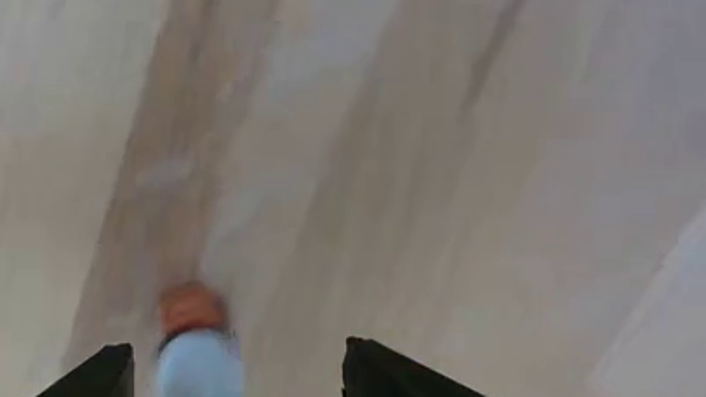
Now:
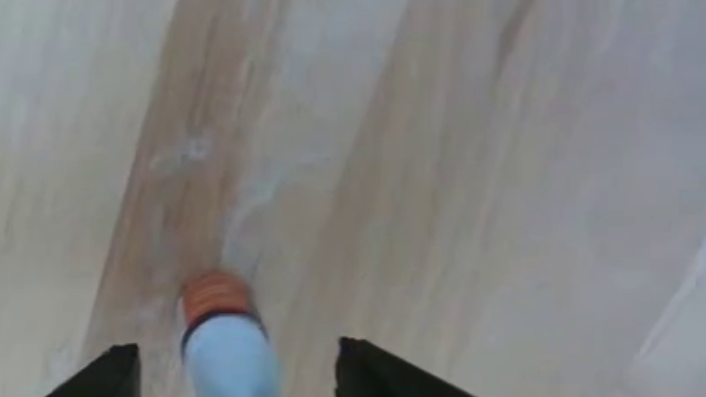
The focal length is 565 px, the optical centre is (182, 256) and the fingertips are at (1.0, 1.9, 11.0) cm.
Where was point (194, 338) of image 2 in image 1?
[167, 350]
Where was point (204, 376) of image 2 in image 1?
[174, 388]
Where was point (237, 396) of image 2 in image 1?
out of view
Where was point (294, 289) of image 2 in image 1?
[266, 304]
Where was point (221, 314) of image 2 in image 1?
[194, 328]
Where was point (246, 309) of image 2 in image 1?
[218, 322]
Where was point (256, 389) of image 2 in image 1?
out of view
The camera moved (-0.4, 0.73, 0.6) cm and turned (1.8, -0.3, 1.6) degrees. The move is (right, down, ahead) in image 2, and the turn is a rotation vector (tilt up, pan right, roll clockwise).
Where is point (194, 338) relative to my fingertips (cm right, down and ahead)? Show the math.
Match in image 1: (167, 350)
Lens distortion: small
Without the rotation = (167, 350) rotated by (-1.8, 0.3, -1.6) degrees = (173, 369)
Shift in y = 369 - 338 = 31 px
Pixels from centre = 369 - 256 = 113 px
Depth = (focal length * move down - pixels from centre * move ahead) / shift = (565 * 0.73 - 113 * 0.6) / 31 = (412.45 - 67.8) / 31 = 344.65 / 31 = 11.1 cm
Right of the camera = (x - centre x) * depth / focal length = (194 - 182) * 11.1 / 565 = 0.2 cm
Down from the camera = (y - centre y) * depth / focal length = (338 - 256) * 11.1 / 565 = 1.6 cm
From the fingertips = (right, down, depth) - fingertips = (0.2, 1.6, 11.1) - (1.0, 1.9, 11.0) = (-0.8, -0.3, 0.1) cm
Between the fingers? yes
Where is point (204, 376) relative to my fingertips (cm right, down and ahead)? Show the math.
Match in image 1: (174, 388)
Lens distortion: small
Without the rotation = (174, 388) rotated by (-1.8, 0.3, -1.6) degrees = (181, 407)
Shift in y = 407 - 376 = 31 px
Pixels from centre = 407 - 256 = 151 px
Depth = (focal length * move down - pixels from centre * move ahead) / shift = (565 * 0.73 - 151 * 0.6) / 31 = (412.45 - 90.6) / 31 = 321.85 / 31 = 10.4 cm
Right of the camera = (x - centre x) * depth / focal length = (204 - 182) * 10.4 / 565 = 0.4 cm
Down from the camera = (y - centre y) * depth / focal length = (376 - 256) * 10.4 / 565 = 2.2 cm
From the fingertips = (right, down, depth) - fingertips = (0.4, 2.2, 10.4) - (1.0, 1.9, 11.0) = (-0.6, 0.3, -0.6) cm
Between the fingers? yes
